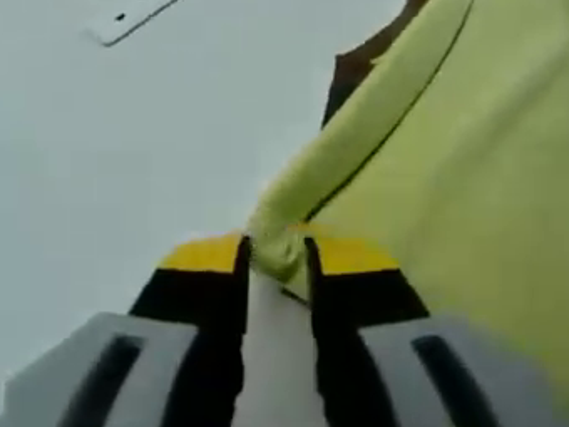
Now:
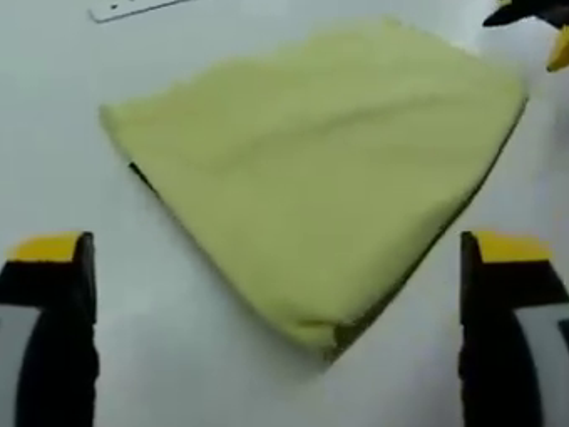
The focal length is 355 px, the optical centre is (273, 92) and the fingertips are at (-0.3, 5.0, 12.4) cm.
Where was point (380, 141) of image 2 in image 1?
[559, 127]
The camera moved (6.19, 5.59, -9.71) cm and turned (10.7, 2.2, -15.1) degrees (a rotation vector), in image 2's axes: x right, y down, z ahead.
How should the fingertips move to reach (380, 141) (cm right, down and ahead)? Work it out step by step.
Match in image 1: (559, 127)
Lens distortion: too large to triangulate
Depth by eye ~ 25.0 cm
Right of the camera ~ 7.8 cm
Down from the camera ~ 3.6 cm
From the fingertips = (right, down, depth) - fingertips = (7.8, 3.6, 25.0) - (-0.3, 5.0, 12.4) = (8.1, -1.4, 12.6) cm
Is that point where the fingertips would close? no
